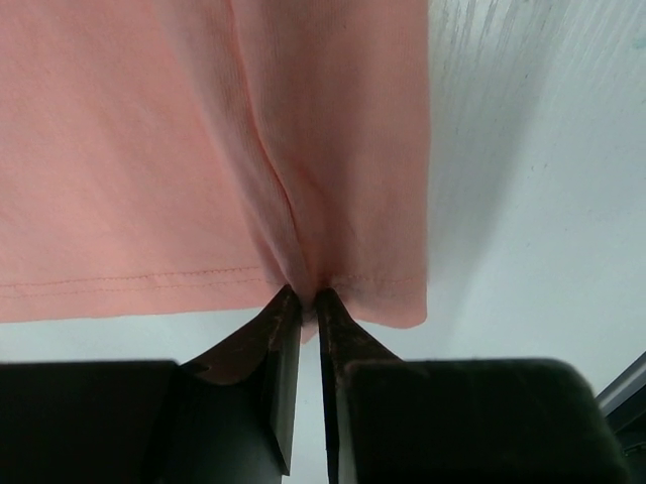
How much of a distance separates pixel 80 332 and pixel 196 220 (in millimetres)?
103

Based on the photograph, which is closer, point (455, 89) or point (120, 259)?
point (455, 89)

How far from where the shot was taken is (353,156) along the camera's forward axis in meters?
0.117

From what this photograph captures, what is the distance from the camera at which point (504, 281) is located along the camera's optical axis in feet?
0.502

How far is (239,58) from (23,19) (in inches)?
2.04

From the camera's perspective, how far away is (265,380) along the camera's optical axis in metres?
0.076

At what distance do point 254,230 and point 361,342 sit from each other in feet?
0.211

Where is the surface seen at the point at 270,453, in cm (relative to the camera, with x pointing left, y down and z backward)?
(1.2, 4.3, -8.2)

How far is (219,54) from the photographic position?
0.098 m

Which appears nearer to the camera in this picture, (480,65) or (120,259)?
(480,65)

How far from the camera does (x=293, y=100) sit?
0.351 feet

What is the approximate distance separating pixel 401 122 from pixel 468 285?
77 mm

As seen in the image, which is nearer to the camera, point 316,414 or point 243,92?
point 243,92

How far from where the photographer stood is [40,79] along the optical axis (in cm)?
10.5

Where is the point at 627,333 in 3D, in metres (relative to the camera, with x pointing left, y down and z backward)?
(-0.134, 0.038, -0.174)

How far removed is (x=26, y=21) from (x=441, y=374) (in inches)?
4.81

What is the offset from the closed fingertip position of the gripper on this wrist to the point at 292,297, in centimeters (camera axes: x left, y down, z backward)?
(0.5, 0.0, 2.0)

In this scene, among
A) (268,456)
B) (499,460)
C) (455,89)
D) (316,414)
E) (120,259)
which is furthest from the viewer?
(316,414)

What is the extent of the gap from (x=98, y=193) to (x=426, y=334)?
0.144 m

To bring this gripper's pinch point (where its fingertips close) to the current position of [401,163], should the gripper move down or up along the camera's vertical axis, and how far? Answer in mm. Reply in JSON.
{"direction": "up", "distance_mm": 41}

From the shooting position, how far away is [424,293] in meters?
0.154

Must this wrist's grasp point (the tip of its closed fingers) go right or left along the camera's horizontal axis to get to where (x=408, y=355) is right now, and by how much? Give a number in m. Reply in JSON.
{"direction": "right", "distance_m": 0.046}

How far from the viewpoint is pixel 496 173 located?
0.119m

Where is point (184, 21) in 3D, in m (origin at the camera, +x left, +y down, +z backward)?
(0.034, -0.054, -0.093)

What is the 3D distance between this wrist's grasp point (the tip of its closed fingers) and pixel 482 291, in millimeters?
69

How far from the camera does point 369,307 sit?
0.154m

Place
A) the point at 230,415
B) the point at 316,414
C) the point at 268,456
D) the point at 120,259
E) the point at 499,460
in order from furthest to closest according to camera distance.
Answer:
the point at 316,414, the point at 120,259, the point at 268,456, the point at 230,415, the point at 499,460
